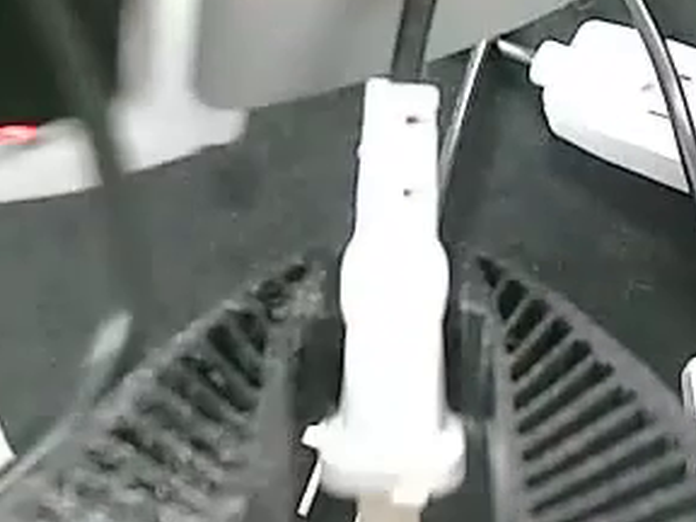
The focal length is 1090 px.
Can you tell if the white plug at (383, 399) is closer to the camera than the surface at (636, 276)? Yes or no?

Yes.

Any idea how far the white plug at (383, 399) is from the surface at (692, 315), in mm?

About 160 mm.

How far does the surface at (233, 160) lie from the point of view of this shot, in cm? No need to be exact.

About 30 cm.

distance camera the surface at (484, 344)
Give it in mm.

About 118 mm.

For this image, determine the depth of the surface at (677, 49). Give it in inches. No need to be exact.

About 10 in.

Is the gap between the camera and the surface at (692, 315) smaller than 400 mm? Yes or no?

Yes.

